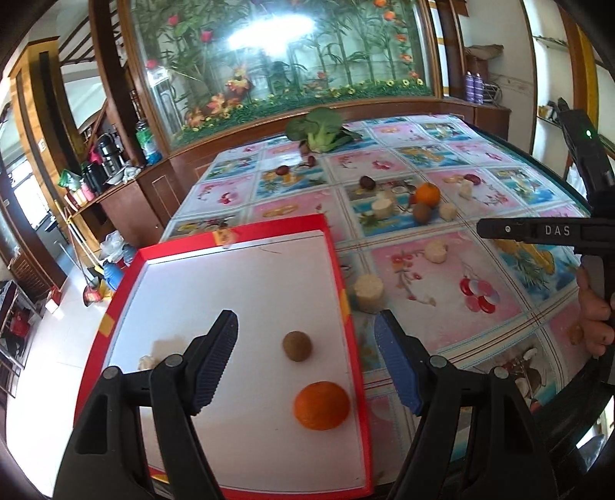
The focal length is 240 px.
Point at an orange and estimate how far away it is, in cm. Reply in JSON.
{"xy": [321, 405], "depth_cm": 11.5}
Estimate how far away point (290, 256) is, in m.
0.26
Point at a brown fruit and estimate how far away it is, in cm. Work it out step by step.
Pixel: (295, 344)
Edge pixels: (284, 352), (310, 339)
Size in pixels = sqrt((310 - 284)^2 + (352 - 339)^2) = 29 px
True size ≈ 2.1 cm
Distance = focal length * true size / size in pixels = 240 * 2.1 / 29 = 17.4 cm
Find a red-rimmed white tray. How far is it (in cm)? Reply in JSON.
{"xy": [278, 276], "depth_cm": 23.7}
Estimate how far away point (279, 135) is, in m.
0.66
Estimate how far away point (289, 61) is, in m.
1.02
